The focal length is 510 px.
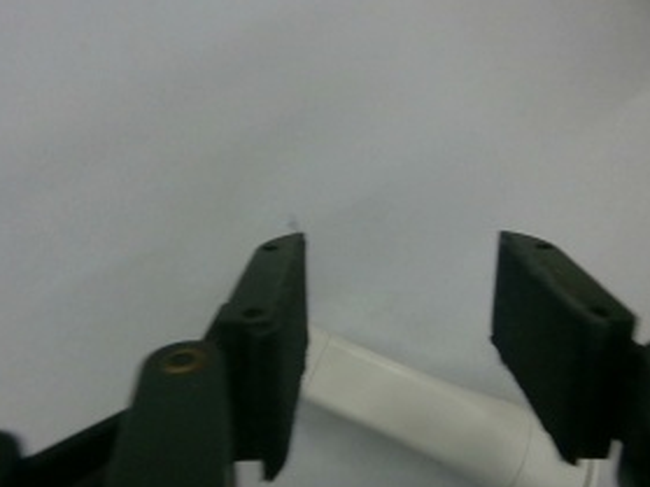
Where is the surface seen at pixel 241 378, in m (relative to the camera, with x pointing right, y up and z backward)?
(-0.012, -0.019, -0.072)

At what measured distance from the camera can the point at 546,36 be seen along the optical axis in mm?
184

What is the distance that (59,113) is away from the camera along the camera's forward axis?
0.604 feet

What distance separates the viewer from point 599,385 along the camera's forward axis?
0.069m

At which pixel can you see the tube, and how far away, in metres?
(427, 406), 0.135 metres

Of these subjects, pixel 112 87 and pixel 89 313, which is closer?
pixel 89 313

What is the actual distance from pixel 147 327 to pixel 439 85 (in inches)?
5.10

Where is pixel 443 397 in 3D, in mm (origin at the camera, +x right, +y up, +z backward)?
(32, -42, -135)

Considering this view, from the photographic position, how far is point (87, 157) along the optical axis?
17.9 centimetres

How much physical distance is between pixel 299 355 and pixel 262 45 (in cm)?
13.6

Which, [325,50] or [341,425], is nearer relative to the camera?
[341,425]

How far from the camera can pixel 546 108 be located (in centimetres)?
17.6

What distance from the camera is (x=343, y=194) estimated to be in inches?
6.77

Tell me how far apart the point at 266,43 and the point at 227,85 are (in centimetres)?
2.2

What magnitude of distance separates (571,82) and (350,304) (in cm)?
11.5

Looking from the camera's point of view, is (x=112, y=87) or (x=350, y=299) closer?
(x=350, y=299)

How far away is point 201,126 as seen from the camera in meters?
0.181

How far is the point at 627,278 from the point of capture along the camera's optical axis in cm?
16.0
